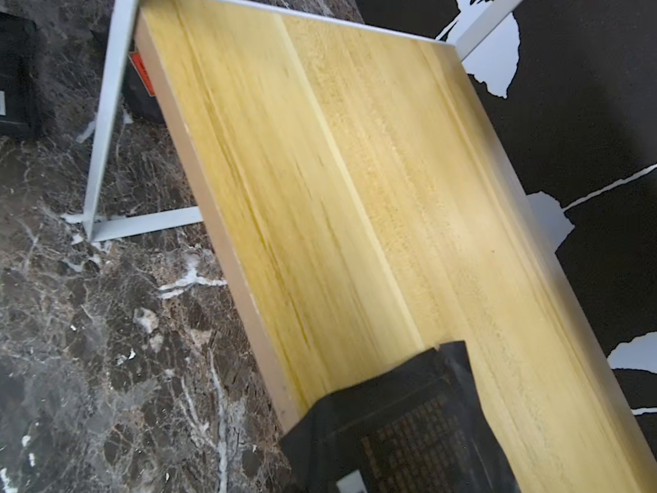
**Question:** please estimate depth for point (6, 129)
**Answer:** The photo places point (6, 129) at a depth of 23.2cm.

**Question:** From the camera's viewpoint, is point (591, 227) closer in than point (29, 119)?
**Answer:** No

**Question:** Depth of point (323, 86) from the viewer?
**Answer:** The distance between the lens and point (323, 86) is 16.4cm.

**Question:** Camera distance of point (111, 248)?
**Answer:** Looking through the camera, point (111, 248) is about 24.5cm away.

